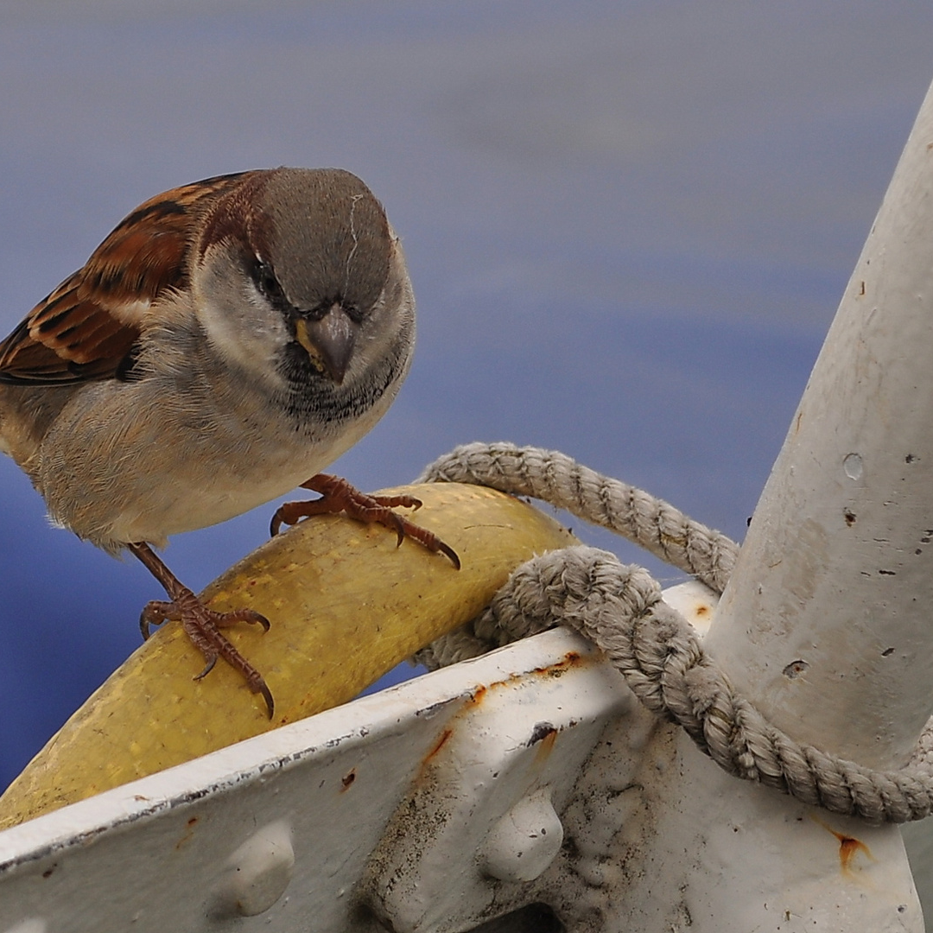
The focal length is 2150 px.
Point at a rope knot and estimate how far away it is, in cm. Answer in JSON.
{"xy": [665, 632], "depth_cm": 37.4}
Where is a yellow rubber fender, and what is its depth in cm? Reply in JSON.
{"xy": [301, 652], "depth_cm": 40.4}
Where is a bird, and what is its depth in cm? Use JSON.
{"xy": [193, 374], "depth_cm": 42.9}
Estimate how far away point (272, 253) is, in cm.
40.8
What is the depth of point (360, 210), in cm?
40.9
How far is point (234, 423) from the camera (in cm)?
42.3
